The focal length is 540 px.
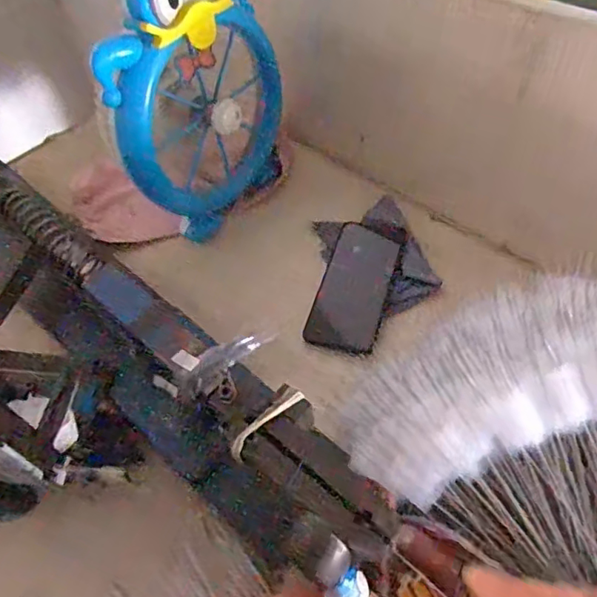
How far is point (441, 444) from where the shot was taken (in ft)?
1.235

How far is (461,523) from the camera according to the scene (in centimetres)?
38.9

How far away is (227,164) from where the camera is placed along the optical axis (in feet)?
2.159

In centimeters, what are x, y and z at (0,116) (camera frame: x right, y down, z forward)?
(-55.3, -33.8, 99.7)

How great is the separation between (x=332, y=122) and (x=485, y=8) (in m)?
0.242

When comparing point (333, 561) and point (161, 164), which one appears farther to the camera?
point (161, 164)

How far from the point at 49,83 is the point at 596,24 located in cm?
100.4

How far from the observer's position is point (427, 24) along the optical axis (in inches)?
20.31

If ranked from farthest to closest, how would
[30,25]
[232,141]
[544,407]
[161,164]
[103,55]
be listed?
1. [30,25]
2. [232,141]
3. [161,164]
4. [103,55]
5. [544,407]

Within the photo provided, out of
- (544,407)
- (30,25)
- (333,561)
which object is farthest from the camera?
(30,25)

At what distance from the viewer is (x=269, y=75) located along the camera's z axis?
63.6 centimetres

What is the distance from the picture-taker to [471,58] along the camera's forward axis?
0.506m

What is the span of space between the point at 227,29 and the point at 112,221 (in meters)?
0.283

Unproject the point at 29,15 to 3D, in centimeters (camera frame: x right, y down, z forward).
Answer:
(-48.6, -51.4, 96.1)

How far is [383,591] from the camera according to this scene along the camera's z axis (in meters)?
0.369

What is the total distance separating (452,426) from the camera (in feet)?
1.225

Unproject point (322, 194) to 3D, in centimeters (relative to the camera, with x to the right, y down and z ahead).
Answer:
(3.2, -13.6, 69.3)

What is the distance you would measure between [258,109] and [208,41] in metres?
0.135

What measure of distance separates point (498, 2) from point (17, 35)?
871mm

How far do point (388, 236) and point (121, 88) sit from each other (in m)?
0.317

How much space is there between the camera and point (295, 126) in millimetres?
678

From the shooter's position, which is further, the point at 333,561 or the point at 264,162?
the point at 264,162
